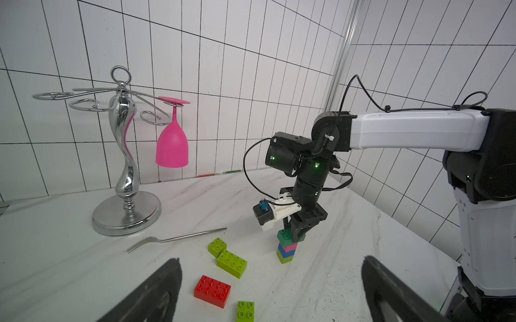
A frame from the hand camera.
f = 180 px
Q1. A scan reads the image's pixels row by row starting from the top. Which does it reach first, the metal fork at column 173, row 239 or the red brick at column 212, row 291?
A1. the metal fork

Q2. Which of the metal fork at column 173, row 239 or the red brick at column 212, row 291 sits with a smaller gap to the image's lower border?
A2. the red brick

Q3. With pixel x growing to the right, is the long lime brick at column 231, row 263's x-coordinate smaller or larger than the gripper's in the camera image?
A3. smaller

Q4. Would a small move of the gripper to the camera's left take it farther from the metal fork at column 173, row 239?
A4. no

Q5. Measuring the gap starting at the gripper and ending at the long lime brick at column 231, row 263, which direction would the ruler point, from the camera's view, right or left?
A5. left

